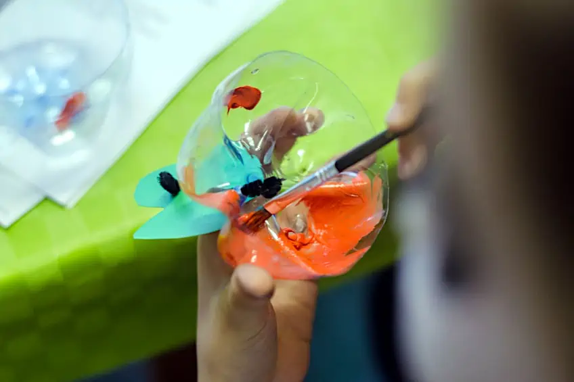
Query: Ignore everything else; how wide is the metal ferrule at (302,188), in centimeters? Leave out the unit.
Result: 0.7
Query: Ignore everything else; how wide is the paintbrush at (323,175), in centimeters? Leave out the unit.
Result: 0.7
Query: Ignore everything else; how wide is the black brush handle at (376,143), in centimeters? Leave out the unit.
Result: 0.6
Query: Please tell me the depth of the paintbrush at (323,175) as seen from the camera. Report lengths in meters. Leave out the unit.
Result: 0.393
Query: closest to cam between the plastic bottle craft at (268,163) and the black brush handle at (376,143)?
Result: black brush handle
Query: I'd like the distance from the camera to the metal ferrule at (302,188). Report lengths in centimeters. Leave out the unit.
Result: 40.5
